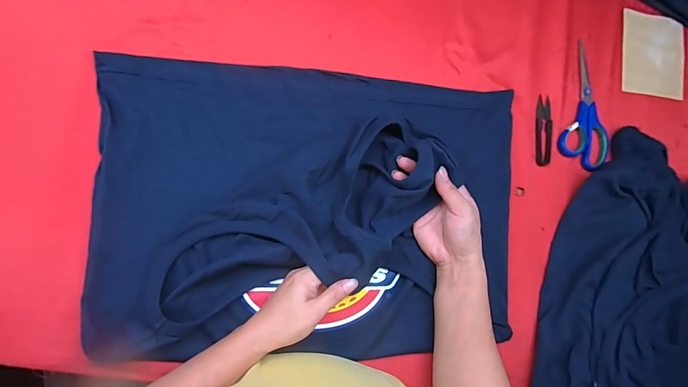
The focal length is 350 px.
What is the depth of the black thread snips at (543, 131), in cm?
48.6
